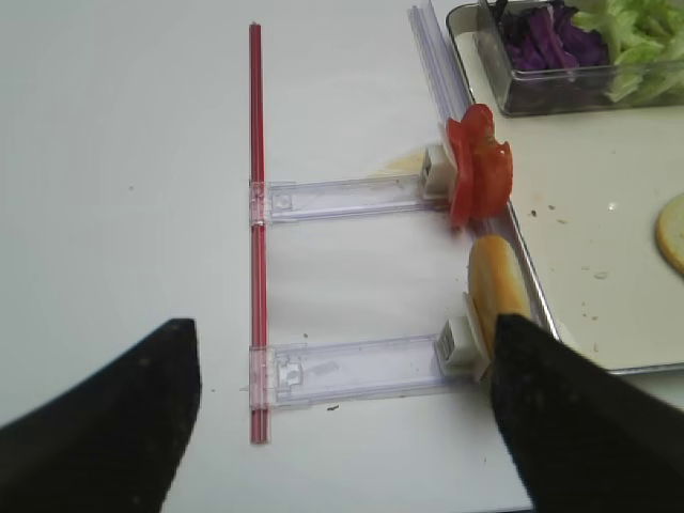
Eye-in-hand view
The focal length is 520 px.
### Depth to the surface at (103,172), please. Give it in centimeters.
Its depth is about 43 cm.

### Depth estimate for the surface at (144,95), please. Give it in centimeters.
Its depth is about 48 cm.

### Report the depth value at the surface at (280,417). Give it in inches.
13 in from the camera.

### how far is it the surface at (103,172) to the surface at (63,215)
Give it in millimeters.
46 mm or so.

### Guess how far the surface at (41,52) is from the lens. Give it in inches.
That's 20 in.

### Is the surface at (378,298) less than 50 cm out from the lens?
yes

